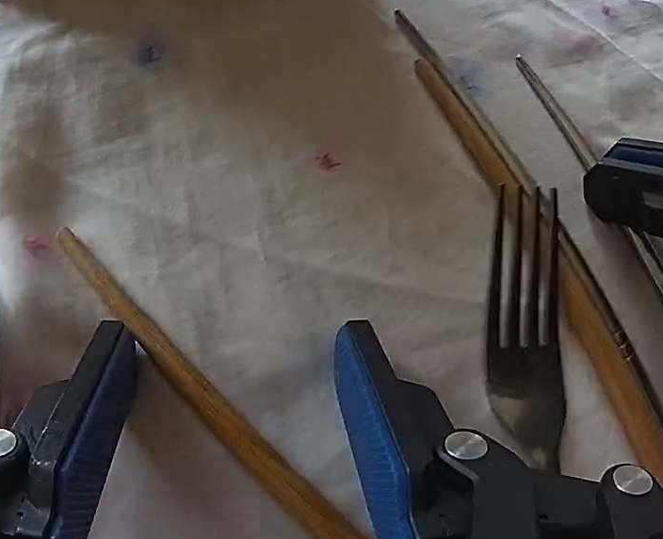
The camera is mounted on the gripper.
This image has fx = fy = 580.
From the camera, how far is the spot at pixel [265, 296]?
It's roughly 13.3 cm from the lens.
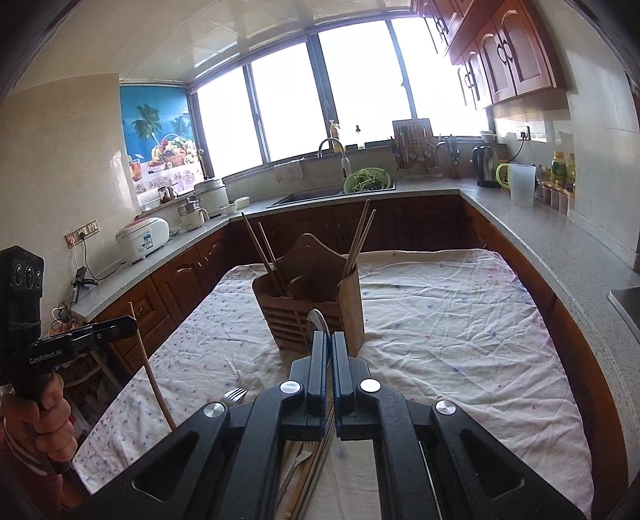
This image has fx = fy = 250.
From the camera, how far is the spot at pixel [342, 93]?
It's roughly 159.0 cm from the lens.
